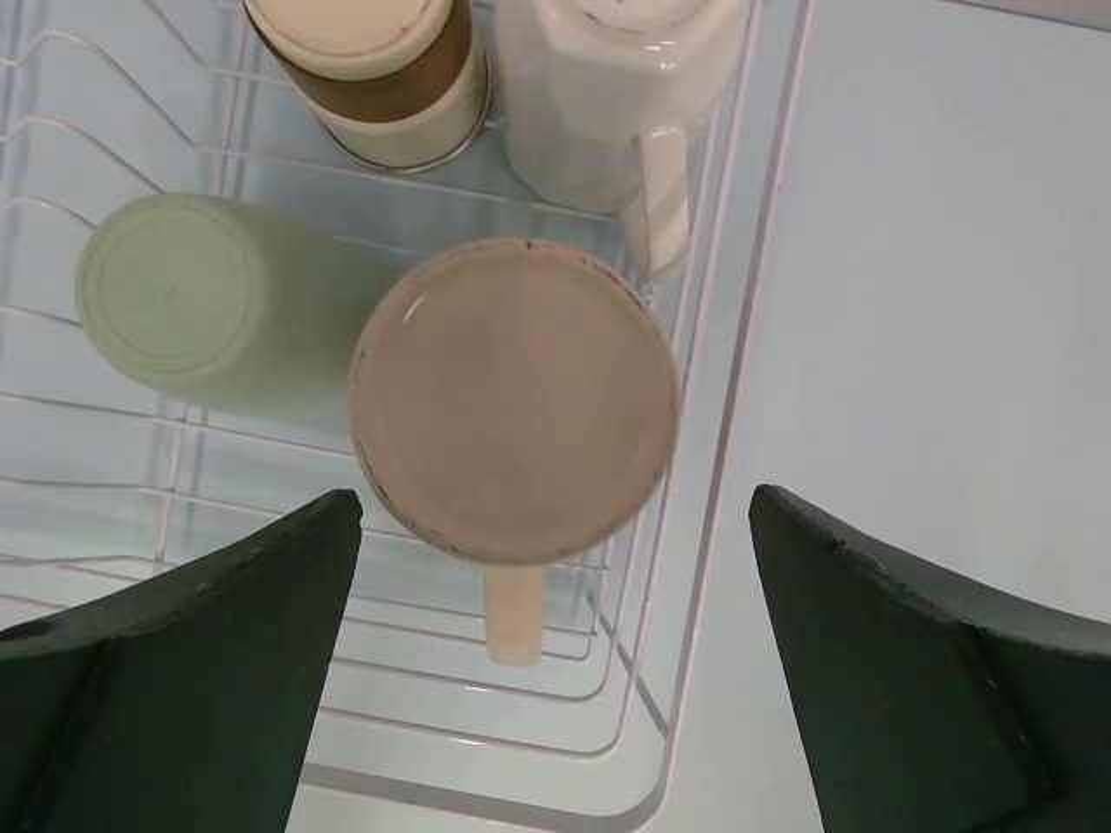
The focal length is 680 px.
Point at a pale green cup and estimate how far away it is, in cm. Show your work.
Position in the image: (214, 299)
Edges: (185, 399), (261, 209)
Apparent size = sqrt((261 - 185)^2 + (399 - 209)^2) = 205 px
Real size ≈ 5.9 cm
Distance = focal length * real size / apparent size = 680 * 5.9 / 205 = 19.6 cm
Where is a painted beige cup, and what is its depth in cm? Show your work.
Position in the image: (514, 382)
Edges: (419, 269), (607, 535)
Apparent size = sqrt((607 - 419)^2 + (535 - 269)^2) = 326 px
Real size ≈ 7.4 cm
Distance = focal length * real size / apparent size = 680 * 7.4 / 326 = 15.4 cm
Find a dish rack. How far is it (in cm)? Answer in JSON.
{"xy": [132, 96], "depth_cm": 30.2}
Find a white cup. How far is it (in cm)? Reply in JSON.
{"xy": [608, 78], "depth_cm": 18.6}
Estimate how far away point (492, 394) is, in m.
0.153
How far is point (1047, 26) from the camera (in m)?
0.297
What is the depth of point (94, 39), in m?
0.300
